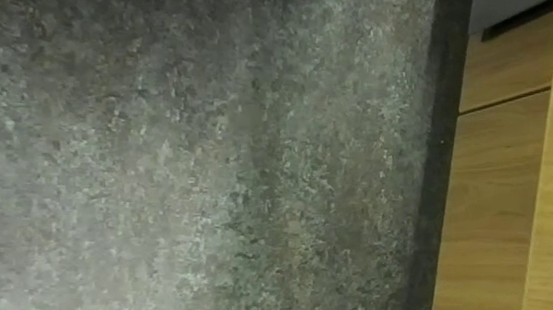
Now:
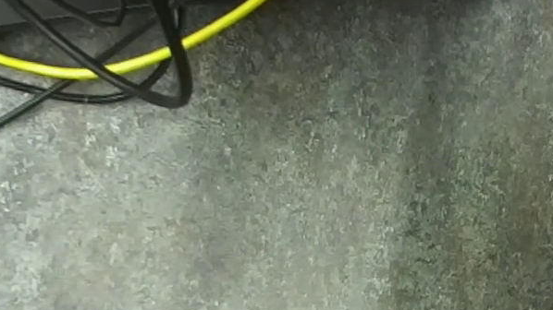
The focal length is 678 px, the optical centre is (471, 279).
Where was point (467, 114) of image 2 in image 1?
[294, 104]
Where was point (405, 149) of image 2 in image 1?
[225, 135]
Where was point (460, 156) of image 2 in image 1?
[286, 147]
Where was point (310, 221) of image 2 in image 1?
[112, 209]
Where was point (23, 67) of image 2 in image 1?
out of view
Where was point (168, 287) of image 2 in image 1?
out of view
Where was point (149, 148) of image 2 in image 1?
out of view
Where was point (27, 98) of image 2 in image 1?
out of view
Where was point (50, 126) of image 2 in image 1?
out of view
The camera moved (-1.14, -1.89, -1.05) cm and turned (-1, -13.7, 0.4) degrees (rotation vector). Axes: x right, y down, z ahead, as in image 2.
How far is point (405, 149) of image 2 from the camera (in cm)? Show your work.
Match in image 1: (225, 135)
Lens distortion: small
With the camera's turn undone = (225, 135) rotated by (1, 13.7, -0.4) degrees = (395, 132)
Disparity in y = 132 - 149 = -17 px
Pixels from centre = 132 - 279 = -147 px
Depth = (focal length * move down - pixels from centre * move ahead) / disparity = (678 * (-1.89) - (-147) * (-1.05)) / (-17) = (-1281.42 - 154.35) / (-17) = -1435.77 / (-17) = 84.5 cm
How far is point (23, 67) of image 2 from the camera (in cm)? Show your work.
Match in image 1: out of view, so can't triangulate
Depth: about 70.4 cm
